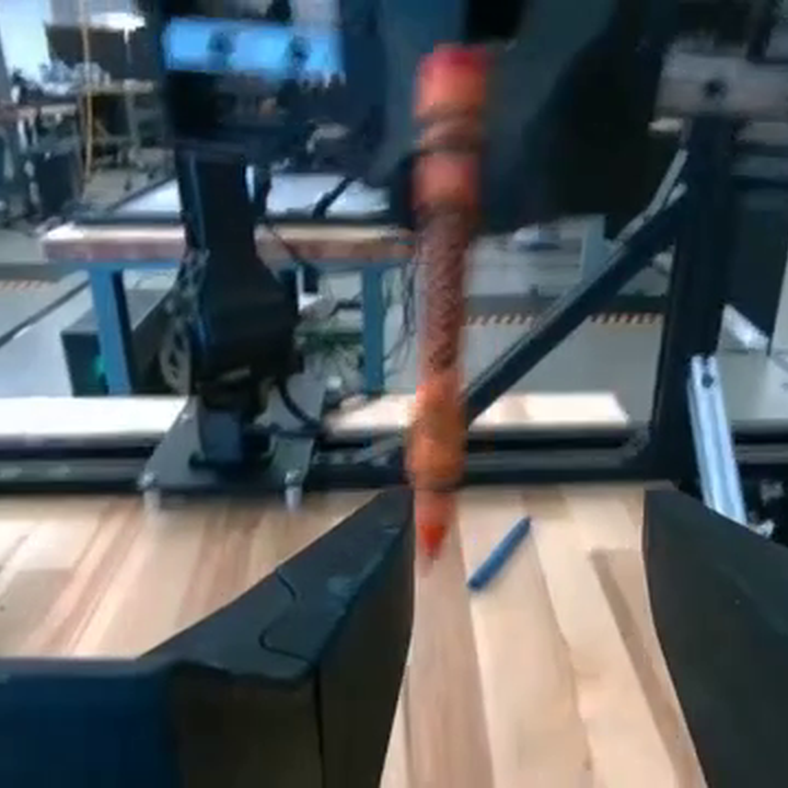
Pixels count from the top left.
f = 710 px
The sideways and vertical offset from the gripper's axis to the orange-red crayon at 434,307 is 1.7 cm to the left and 2.9 cm up.
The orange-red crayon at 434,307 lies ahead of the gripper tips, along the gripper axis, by 2.2 cm.
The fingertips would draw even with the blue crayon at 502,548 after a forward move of 34.2 cm.
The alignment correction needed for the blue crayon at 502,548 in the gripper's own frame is 0.9 cm to the right and 21.6 cm down.
